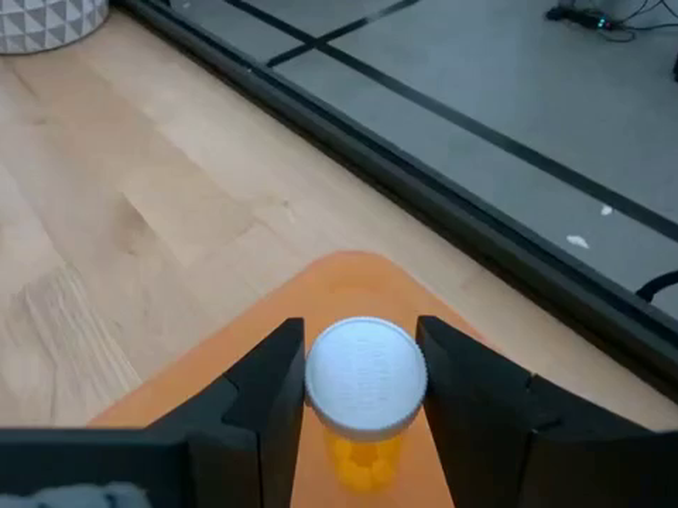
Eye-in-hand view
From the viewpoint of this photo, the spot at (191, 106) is 32.5 cm away.
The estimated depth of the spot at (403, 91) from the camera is 179.9 cm.
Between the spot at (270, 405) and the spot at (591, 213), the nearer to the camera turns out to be the spot at (270, 405).
